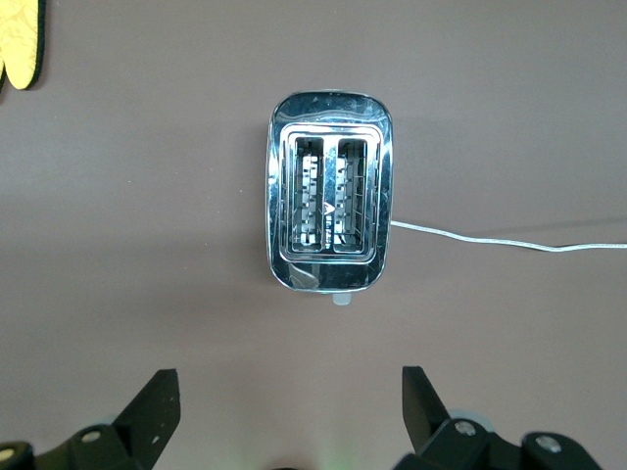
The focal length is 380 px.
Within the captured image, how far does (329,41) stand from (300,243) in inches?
13.75

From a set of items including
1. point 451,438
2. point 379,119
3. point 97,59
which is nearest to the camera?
point 451,438

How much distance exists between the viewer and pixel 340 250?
0.478 metres

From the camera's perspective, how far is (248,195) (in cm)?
63.8

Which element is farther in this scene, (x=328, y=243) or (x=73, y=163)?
(x=73, y=163)

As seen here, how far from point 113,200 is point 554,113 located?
756 mm

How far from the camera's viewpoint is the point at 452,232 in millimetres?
654

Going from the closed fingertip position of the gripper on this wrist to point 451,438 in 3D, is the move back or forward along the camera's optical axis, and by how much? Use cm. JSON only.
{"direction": "back", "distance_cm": 6.3}

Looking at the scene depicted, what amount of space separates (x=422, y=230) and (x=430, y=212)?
3.3 centimetres

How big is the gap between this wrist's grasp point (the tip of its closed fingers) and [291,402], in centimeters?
58.1

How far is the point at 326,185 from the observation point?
459 mm

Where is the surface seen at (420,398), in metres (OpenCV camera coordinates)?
(0.034, 0.053, 0.123)

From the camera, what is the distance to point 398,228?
25.62 inches

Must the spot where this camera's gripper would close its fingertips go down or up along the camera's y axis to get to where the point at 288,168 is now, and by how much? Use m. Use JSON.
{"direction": "up", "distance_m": 0.142}

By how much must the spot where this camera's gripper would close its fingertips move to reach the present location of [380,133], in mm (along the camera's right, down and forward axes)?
(88, -183, 289)

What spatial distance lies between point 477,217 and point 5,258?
81.4 cm

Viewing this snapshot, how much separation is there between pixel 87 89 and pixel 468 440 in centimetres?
71.9

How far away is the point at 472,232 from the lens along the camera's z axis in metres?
0.654

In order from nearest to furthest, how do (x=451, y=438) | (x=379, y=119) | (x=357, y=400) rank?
(x=451, y=438)
(x=379, y=119)
(x=357, y=400)

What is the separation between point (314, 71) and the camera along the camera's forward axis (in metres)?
0.613

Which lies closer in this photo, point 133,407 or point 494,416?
point 133,407

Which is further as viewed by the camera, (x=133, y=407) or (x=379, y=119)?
(x=379, y=119)

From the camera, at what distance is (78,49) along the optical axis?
603 millimetres

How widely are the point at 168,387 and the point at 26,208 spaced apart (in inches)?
26.09

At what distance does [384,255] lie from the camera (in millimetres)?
478

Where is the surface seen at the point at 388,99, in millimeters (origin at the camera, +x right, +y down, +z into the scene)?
(119, -226, 621)

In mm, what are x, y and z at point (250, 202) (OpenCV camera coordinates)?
(-110, -58, 640)
